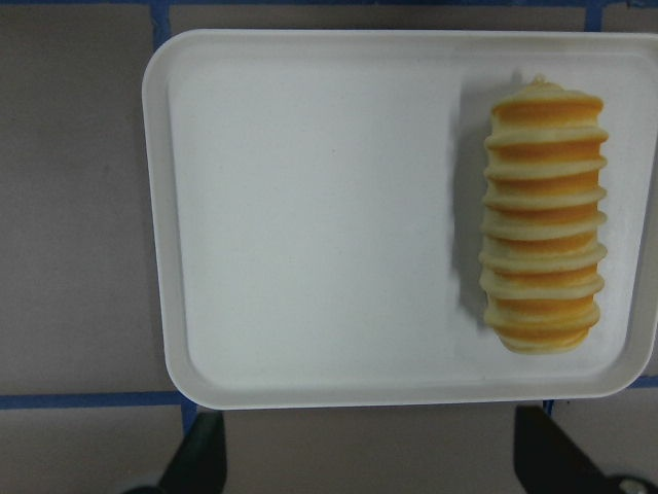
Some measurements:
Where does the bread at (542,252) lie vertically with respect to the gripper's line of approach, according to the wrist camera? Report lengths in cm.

4.7 centimeters up

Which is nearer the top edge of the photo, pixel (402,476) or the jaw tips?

The jaw tips

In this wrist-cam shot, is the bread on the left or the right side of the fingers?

Right

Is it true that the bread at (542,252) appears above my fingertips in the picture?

Yes

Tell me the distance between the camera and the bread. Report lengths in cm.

Approximately 25.5 centimeters

